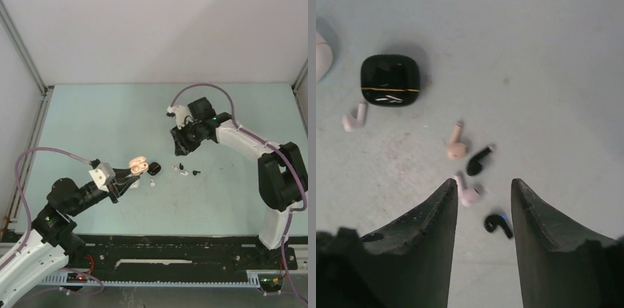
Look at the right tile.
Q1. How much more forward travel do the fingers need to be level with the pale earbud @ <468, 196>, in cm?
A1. about 4.8 centimetres

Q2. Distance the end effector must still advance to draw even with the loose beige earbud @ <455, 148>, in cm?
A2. about 8.1 centimetres

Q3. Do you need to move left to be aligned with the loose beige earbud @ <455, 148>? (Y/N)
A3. Y

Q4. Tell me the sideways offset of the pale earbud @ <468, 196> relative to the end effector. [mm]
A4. 13 millimetres left

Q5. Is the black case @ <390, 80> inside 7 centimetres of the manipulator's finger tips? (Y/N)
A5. N

